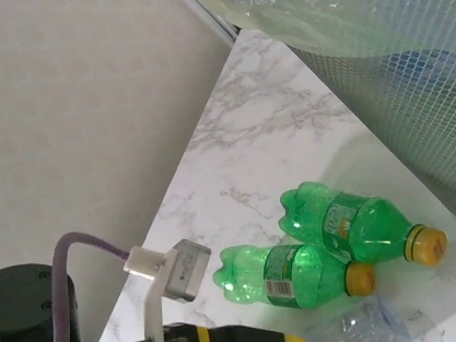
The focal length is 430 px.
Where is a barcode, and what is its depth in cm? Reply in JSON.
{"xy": [282, 290], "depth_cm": 39.6}
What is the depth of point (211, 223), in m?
0.60
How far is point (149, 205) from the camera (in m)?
0.77
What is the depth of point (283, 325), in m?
0.44
